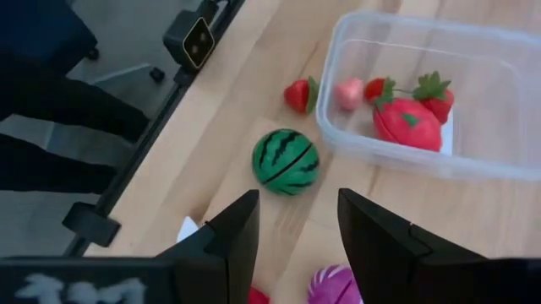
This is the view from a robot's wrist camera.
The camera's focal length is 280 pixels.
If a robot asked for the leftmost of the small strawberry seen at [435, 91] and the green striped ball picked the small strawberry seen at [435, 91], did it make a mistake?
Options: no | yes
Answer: yes
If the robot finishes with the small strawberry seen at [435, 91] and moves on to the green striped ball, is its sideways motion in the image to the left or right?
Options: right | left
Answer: left
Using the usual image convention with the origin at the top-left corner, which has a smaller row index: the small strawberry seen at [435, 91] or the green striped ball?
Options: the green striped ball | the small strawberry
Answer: the small strawberry
